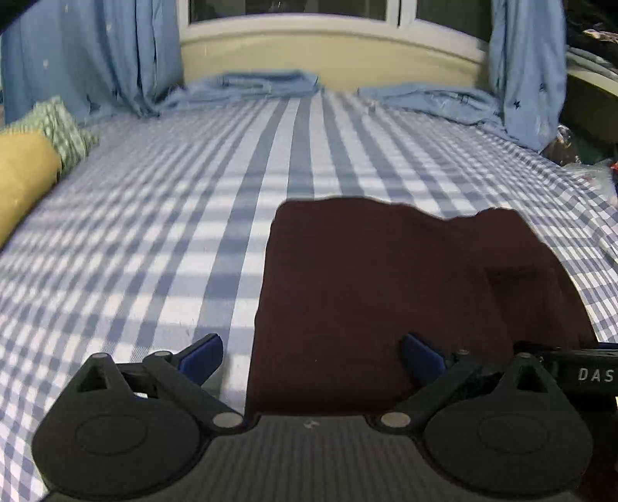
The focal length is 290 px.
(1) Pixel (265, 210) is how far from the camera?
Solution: 31.3 cm
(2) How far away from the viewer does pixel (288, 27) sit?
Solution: 72.6 cm
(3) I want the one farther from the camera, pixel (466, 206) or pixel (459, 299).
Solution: Pixel (466, 206)
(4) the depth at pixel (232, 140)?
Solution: 48.8 cm
